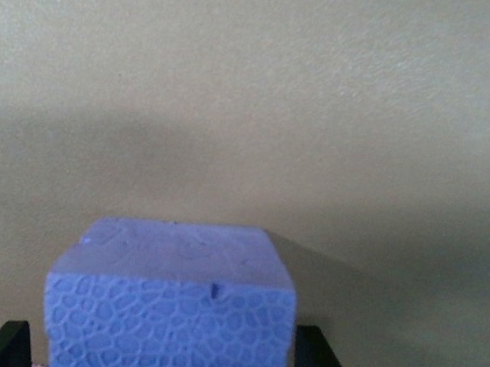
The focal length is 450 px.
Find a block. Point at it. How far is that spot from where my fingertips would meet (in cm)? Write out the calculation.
Where the fingertips would meet: at (163, 348), depth ≈ 16.4 cm
Block: at (169, 315), depth ≈ 10.7 cm
Ahead = object depth − fingertip depth = 10.7 − 16.4 = -5.7 cm
Right of the fingertips ≈ 0.5 cm
Down from the fingertips ≈ -2.9 cm
Distance = √(ahead² + right² + down²) = √((-5.7)² + 0.5² + (-2.9)²) = 6.4 cm
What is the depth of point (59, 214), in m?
0.16
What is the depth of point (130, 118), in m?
0.16
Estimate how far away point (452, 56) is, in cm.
14.9
